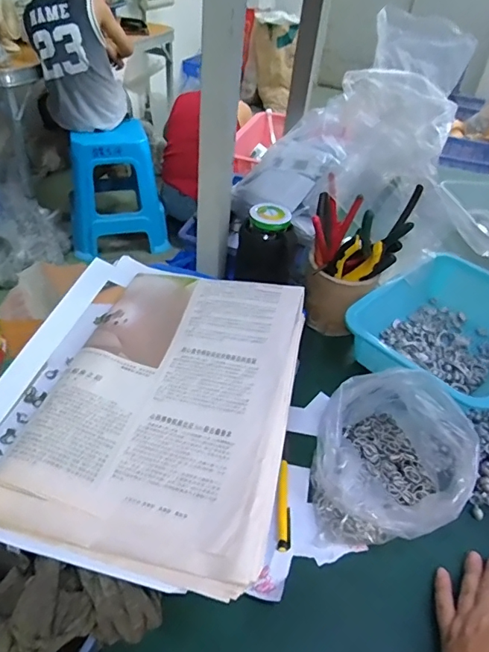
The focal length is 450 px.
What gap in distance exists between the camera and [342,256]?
551 millimetres

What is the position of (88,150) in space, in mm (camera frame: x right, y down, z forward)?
(-563, -633, 1627)

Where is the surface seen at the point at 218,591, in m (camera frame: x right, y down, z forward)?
(-0.017, 0.174, 0.297)

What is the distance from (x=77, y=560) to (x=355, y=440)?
0.948 feet

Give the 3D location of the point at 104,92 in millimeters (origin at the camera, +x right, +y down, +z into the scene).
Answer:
(-509, -851, 1645)

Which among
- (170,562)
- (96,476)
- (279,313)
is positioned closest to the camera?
(170,562)

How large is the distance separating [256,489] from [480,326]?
18.55 inches

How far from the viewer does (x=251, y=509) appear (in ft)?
1.058

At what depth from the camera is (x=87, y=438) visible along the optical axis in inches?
14.16

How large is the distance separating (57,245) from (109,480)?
1.693m

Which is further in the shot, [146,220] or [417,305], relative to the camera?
[146,220]

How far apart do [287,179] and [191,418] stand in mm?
399

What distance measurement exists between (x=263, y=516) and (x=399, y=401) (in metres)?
0.198

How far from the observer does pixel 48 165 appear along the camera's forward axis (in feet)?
7.442

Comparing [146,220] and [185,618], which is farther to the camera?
[146,220]

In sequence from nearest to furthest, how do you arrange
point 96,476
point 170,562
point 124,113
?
point 170,562 → point 96,476 → point 124,113

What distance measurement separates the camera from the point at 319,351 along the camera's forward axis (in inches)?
23.73

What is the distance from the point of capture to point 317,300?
60.2 centimetres

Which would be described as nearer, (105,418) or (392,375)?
(105,418)

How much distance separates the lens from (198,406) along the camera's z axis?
389 millimetres

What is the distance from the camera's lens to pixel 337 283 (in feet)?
1.879

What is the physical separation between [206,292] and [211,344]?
0.211ft

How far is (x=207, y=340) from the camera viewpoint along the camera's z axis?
43.5 centimetres
